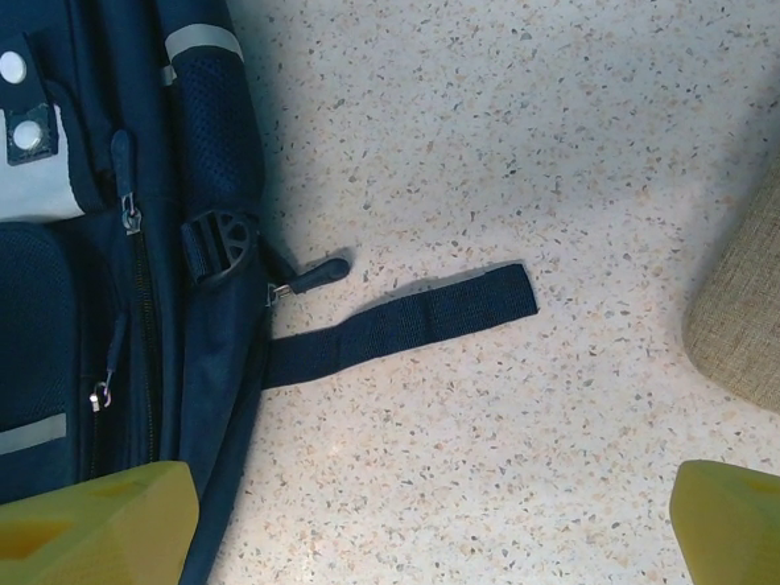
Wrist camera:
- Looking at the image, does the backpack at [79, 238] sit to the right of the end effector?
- no
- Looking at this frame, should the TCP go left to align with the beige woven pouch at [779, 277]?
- no
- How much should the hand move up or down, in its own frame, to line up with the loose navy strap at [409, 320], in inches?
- Move 2 in down.
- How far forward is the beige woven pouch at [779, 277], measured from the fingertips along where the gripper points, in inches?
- Around 4 in to go.
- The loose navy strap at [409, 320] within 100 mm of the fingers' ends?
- no
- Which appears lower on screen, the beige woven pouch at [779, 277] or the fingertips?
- In the frame, the fingertips appear lower than the beige woven pouch at [779, 277].
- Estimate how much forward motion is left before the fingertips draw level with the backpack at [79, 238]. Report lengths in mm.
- Estimated 157 mm.
